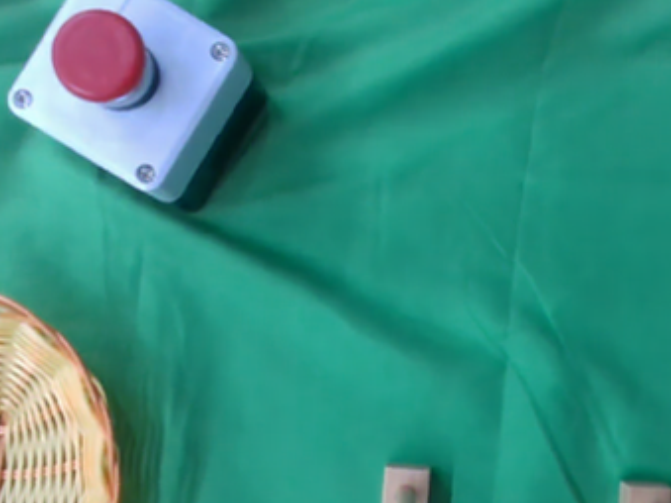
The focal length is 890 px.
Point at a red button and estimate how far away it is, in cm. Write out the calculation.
Pixel: (99, 52)
Endpoints: (52, 56), (145, 56)
Size in pixels = 145 − 52 = 93 px
Physical size ≈ 3.4 cm
Distance = focal length × physical size / size in pixels = 890 × 3.4 / 93 = 32.5 cm
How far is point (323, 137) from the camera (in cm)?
42.9
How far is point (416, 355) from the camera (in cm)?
42.7
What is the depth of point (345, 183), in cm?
42.9
